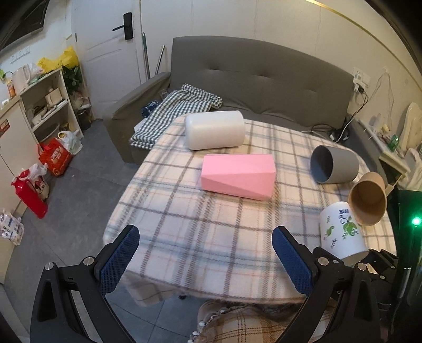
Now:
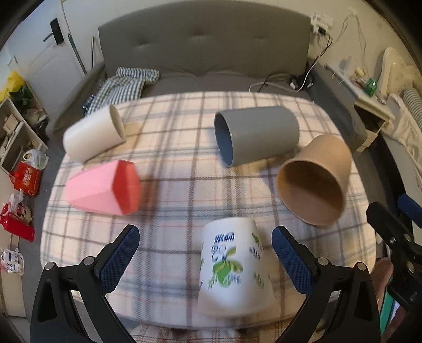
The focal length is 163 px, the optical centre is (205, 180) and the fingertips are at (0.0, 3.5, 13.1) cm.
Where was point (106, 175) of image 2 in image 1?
[265, 162]
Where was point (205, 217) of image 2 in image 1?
[311, 212]
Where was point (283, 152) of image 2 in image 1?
[345, 181]
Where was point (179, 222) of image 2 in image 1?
[296, 213]
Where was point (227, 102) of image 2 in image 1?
[307, 141]
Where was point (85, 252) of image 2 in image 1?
[203, 232]
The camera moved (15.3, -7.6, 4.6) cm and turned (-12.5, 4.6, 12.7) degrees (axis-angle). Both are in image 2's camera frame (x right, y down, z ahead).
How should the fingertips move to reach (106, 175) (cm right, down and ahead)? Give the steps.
In image 1: (265, 162)
Lens distortion: too large to triangulate
Estimated depth ≈ 14.5 cm
Right of the camera ≈ -10.1 cm
Down from the camera ≈ -0.6 cm
Offset = (right, down, depth) - fingertips = (-10.1, -0.6, 14.5) - (0.0, 3.5, 13.1) = (-10.1, -4.1, 1.4) cm
If I closed now, would that point be between the fingertips? no
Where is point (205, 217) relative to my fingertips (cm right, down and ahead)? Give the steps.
In image 1: (311, 212)
Lens distortion: too large to triangulate
Estimated depth ≈ 18.3 cm
Right of the camera = (x - centre x) × depth / focal length = (205 - 205) × 18.3 / 163 = 0.0 cm
Down from the camera = (y - centre y) × depth / focal length = (217 - 180) × 18.3 / 163 = 4.2 cm
Offset = (right, down, depth) - fingertips = (0.0, 4.2, 18.3) - (0.0, 3.5, 13.1) = (0.0, 0.7, 5.2) cm
If I closed now, would that point be between the fingertips? no
